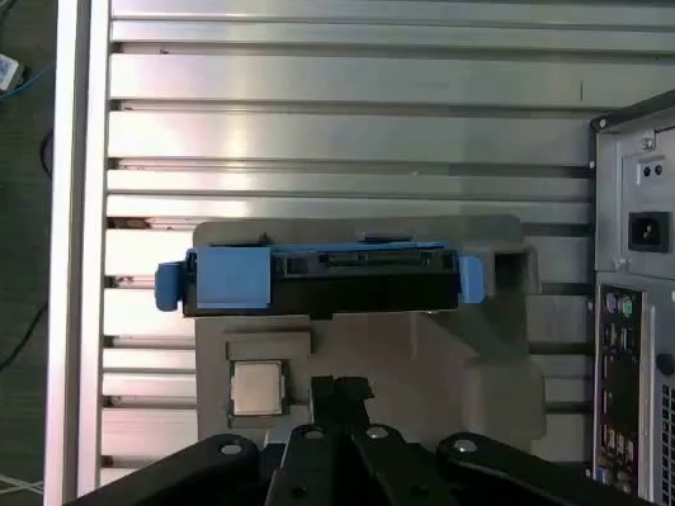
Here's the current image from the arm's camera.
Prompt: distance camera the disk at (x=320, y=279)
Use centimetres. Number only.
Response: 18.3

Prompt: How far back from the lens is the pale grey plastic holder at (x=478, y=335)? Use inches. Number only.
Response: 12.9

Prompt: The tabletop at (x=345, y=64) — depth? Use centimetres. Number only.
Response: 34.3

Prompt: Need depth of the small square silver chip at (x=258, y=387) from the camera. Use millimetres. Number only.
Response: 317

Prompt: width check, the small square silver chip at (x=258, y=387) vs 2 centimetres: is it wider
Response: yes

